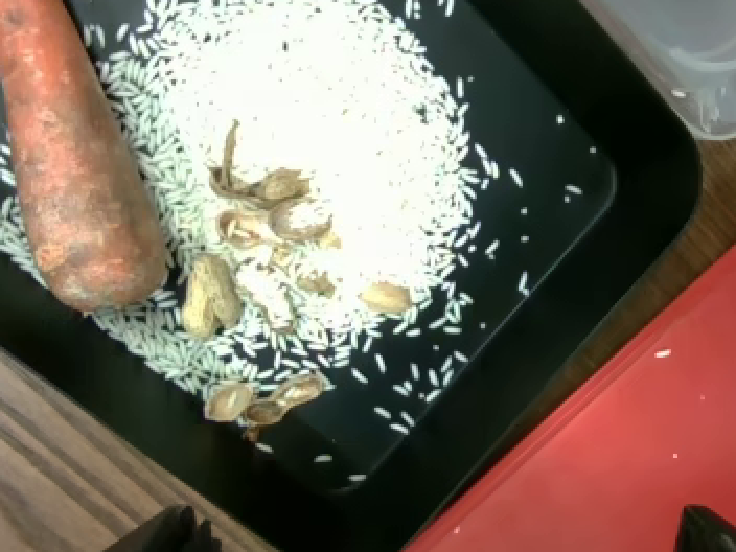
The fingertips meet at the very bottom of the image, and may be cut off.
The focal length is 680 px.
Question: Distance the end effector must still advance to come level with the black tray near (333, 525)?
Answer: Something like 10.8 cm.

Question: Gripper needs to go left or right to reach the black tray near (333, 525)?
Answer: Left for the black tray near (333, 525).

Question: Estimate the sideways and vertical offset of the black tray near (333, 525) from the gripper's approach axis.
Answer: Move 3.8 cm left and 10.2 cm down.

